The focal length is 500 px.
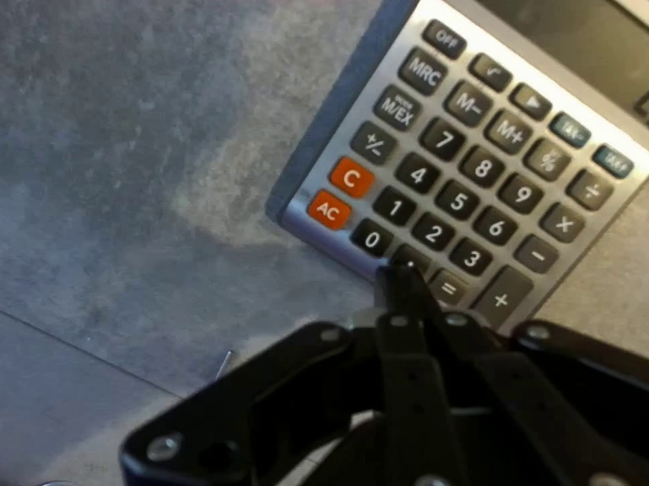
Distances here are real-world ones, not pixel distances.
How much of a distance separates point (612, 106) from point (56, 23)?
0.648 ft

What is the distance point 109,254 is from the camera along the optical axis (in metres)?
0.197

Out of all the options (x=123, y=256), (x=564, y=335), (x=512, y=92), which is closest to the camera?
(x=564, y=335)

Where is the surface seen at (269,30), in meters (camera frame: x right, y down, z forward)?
(-0.020, -0.077, 0.179)

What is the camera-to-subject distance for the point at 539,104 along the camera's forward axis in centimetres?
17.2

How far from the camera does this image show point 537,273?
0.187 metres

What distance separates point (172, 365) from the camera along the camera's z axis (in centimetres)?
20.8

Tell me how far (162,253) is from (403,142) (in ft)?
0.338

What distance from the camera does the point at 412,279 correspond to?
0.156m

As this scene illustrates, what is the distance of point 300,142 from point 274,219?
31 millimetres

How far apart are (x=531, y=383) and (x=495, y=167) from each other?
0.099 metres

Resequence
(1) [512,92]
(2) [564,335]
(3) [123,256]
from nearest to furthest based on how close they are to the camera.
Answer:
(2) [564,335] < (1) [512,92] < (3) [123,256]

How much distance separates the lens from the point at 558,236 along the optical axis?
18.3cm

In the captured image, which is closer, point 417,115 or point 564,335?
point 564,335

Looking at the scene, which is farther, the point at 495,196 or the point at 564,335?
the point at 495,196

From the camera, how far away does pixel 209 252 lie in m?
0.197

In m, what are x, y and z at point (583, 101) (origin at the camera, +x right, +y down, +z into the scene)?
(0.088, -0.048, 0.173)

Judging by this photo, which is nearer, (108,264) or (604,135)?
(604,135)

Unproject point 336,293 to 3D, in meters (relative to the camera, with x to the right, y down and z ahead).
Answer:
(0.005, 0.021, 0.203)

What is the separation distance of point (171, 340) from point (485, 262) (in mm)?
130

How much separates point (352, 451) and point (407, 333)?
0.041m

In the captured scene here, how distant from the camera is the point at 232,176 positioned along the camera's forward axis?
19.1 cm

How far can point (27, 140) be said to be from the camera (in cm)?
18.6
